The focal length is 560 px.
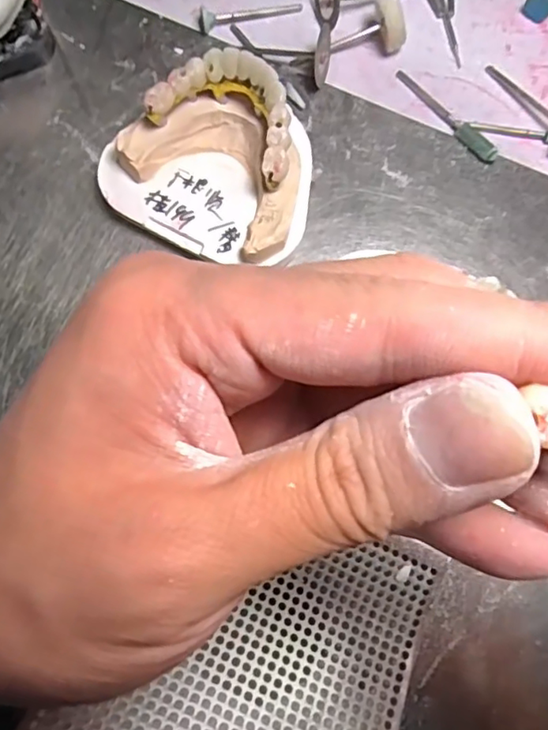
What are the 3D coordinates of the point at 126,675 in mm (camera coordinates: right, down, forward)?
(-24, 51, 91)

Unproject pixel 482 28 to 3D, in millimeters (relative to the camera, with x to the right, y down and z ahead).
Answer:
(87, -141, 241)

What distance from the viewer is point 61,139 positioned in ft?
0.748

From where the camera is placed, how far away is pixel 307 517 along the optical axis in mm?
86

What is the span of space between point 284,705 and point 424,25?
10.28 inches

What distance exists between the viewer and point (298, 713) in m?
0.164

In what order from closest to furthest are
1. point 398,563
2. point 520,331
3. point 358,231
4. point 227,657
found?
point 520,331, point 227,657, point 398,563, point 358,231

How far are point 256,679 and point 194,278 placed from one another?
0.133m

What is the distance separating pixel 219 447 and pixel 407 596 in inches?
4.76

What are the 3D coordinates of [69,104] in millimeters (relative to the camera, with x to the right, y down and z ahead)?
(-84, -106, 231)

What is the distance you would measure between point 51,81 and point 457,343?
22.3 centimetres

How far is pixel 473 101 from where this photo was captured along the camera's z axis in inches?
9.25

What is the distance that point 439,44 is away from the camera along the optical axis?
239 millimetres

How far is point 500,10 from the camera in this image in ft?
0.796

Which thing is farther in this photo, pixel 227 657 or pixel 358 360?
pixel 227 657

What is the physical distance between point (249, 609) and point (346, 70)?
212 millimetres

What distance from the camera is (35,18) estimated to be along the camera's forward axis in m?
0.230

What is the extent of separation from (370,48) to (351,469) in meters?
0.213

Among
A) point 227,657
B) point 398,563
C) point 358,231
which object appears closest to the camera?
point 227,657

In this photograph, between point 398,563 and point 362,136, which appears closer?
point 398,563

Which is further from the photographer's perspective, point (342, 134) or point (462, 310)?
point (342, 134)

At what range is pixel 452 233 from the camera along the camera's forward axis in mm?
221

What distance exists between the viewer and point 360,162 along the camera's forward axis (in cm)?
22.7
